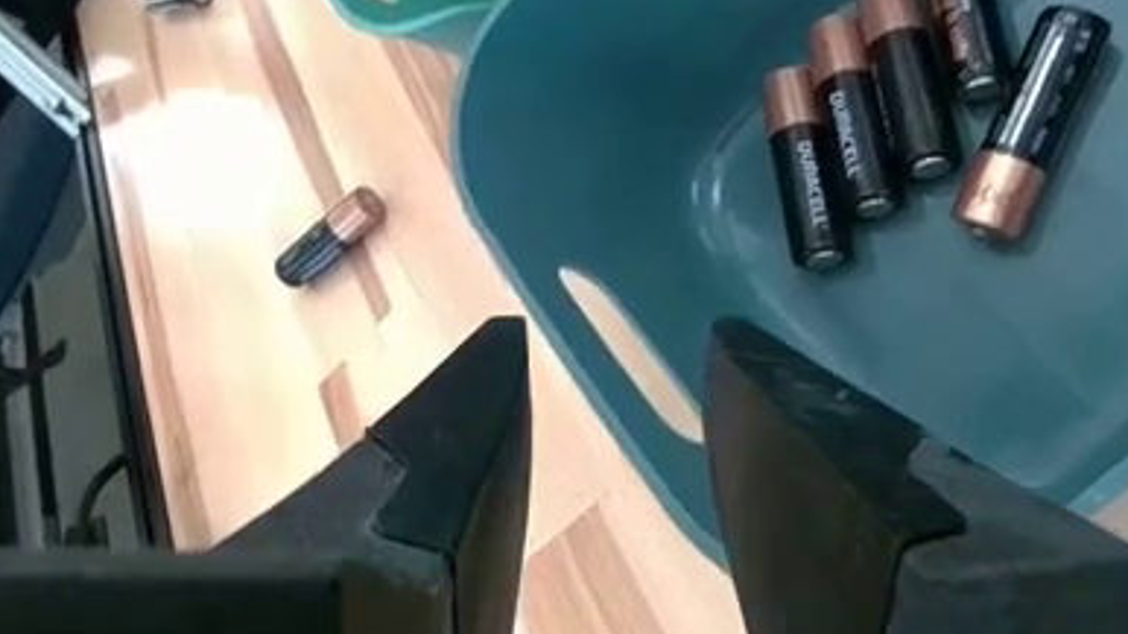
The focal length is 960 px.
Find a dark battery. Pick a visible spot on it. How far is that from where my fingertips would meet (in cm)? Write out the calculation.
Where the fingertips would meet: pixel (608, 366), depth: about 10.9 cm
Dark battery: pixel (1009, 173), depth: about 19.1 cm
Forward = object depth - fingertip depth = 19.1 - 10.9 = 8.2 cm
Right of the fingertips: about 8.9 cm
Down from the fingertips: about -2.5 cm
Total distance = sqrt(forward^2 + right^2 + down^2) = sqrt(8.2^2 + 8.9^2 + (-2.5)^2) = 12.4 cm
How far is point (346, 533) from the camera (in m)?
0.06
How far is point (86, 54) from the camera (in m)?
0.58
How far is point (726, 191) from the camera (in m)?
0.24
